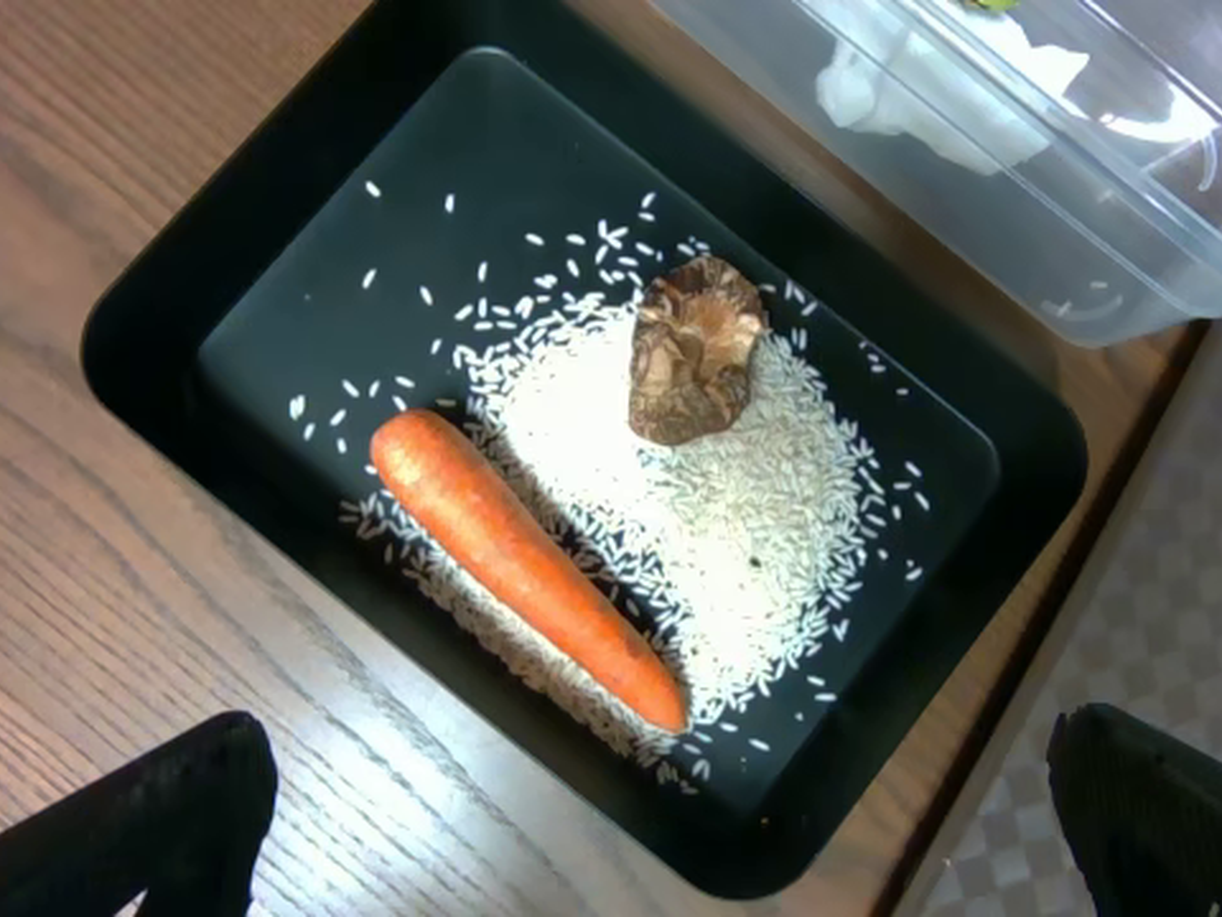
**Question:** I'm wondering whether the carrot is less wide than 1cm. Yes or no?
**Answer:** No

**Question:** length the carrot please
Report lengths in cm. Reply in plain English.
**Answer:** The overall length of the carrot works out to 13cm.

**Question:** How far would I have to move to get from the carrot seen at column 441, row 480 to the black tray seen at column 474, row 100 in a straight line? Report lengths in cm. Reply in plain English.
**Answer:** The estimated distance from the black tray seen at column 474, row 100 to the carrot seen at column 441, row 480 is 14cm.

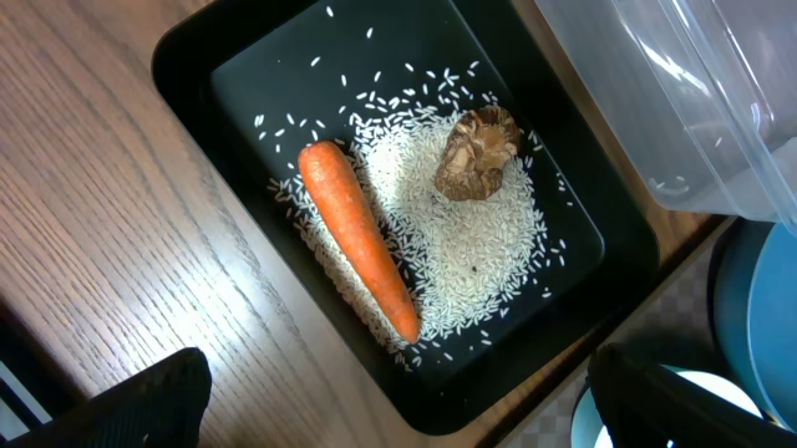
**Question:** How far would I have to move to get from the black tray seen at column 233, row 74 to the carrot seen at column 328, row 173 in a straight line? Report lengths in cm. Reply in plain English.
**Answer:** The estimated distance from the carrot seen at column 328, row 173 to the black tray seen at column 233, row 74 is 9cm.

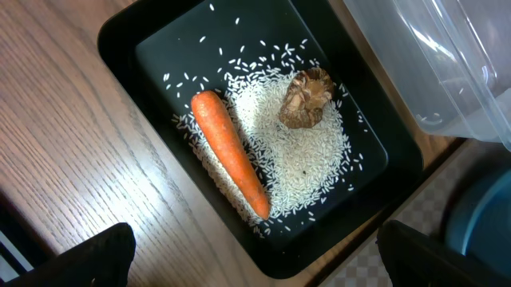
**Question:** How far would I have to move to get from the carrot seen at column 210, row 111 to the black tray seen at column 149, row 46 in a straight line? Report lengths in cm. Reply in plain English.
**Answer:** The estimated distance from the black tray seen at column 149, row 46 to the carrot seen at column 210, row 111 is 9cm.

